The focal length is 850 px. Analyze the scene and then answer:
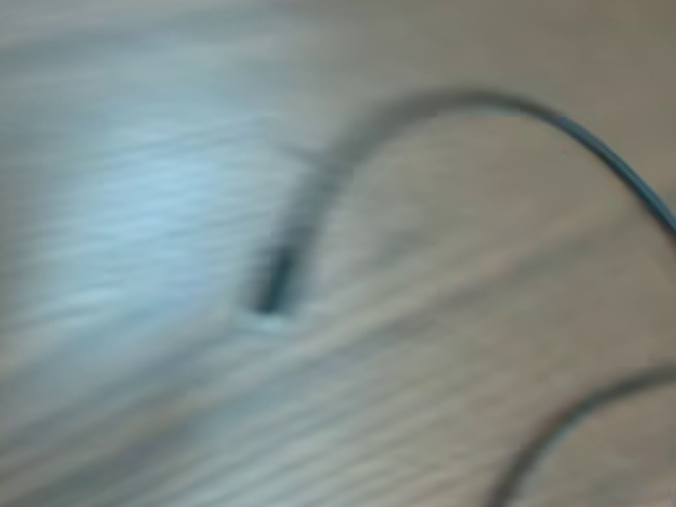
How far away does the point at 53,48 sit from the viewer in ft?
0.896

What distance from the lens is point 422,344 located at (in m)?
0.315

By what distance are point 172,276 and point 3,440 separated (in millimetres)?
76

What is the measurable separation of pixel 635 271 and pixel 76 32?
0.766ft

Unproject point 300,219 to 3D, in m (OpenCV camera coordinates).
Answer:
(-0.014, -0.012, 0.300)

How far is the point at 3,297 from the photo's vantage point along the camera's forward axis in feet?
0.865

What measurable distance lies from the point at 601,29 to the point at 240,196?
16.6 cm

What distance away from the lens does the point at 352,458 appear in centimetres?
30.3

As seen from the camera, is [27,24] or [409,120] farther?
[409,120]

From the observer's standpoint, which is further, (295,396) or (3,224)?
(295,396)

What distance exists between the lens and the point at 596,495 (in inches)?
13.31

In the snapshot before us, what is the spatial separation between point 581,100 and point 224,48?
145 millimetres

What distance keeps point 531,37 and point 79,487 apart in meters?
0.237

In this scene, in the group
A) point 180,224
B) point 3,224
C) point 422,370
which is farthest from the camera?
point 422,370

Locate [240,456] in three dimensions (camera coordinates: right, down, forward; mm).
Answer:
(-34, 70, 289)

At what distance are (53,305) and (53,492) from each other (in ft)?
0.199

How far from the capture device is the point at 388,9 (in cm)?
31.6

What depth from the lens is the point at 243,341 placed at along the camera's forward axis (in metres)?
0.291

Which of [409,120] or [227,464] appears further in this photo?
[409,120]

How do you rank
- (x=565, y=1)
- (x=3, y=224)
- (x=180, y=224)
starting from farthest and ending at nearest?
(x=565, y=1) > (x=180, y=224) > (x=3, y=224)

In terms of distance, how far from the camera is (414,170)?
1.040 feet

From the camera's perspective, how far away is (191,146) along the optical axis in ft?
0.945

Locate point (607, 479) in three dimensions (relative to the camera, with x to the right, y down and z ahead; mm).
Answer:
(105, 89, 340)
